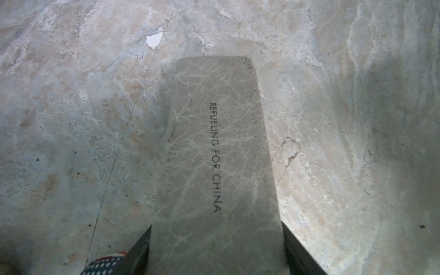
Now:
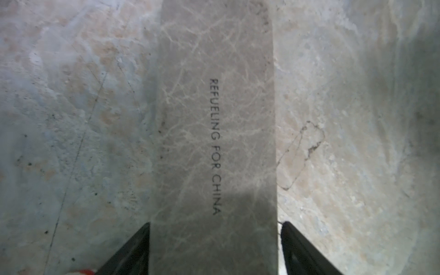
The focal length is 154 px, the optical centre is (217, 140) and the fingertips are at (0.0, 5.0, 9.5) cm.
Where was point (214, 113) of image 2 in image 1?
[213, 126]
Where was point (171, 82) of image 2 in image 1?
[180, 106]
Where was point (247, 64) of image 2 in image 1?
[238, 92]
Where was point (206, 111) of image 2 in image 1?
[206, 124]
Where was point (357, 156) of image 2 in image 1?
[327, 163]
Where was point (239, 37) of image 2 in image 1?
[231, 77]
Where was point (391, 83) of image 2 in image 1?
[351, 106]
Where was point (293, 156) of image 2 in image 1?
[276, 164]
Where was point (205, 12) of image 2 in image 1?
[206, 65]
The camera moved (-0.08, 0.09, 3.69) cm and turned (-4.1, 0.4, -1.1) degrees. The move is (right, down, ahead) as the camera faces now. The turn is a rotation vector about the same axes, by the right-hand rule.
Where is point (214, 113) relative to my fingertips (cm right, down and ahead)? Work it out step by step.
Same point in image 1: (213, 126)
Lens distortion: small, but non-square pixels can throw off triangulation
Depth ≈ 9.0 cm
Right of the camera = (x − centre x) × depth ÷ focal length = (214 − 217) × 9.0 ÷ 154 = -0.2 cm
Down from the camera = (y − centre y) × depth ÷ focal length = (113 − 140) × 9.0 ÷ 154 = -1.6 cm
Offset = (right, down, depth) − fingertips = (-0.2, -1.6, 9.0) − (0.0, 5.0, 9.5) = (-0.2, -6.6, -0.5) cm
Between the fingers? no
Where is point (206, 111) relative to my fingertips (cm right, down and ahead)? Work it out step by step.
Same point in image 1: (206, 124)
Lens distortion: small, but non-square pixels can throw off triangulation
Depth ≈ 9.0 cm
Right of the camera = (x − centre x) × depth ÷ focal length = (206 − 217) × 9.0 ÷ 154 = -0.6 cm
Down from the camera = (y − centre y) × depth ÷ focal length = (111 − 140) × 9.0 ÷ 154 = -1.7 cm
Offset = (right, down, depth) − fingertips = (-0.6, -1.7, 9.0) − (0.0, 5.0, 9.5) = (-0.6, -6.7, -0.5) cm
Between the fingers? no
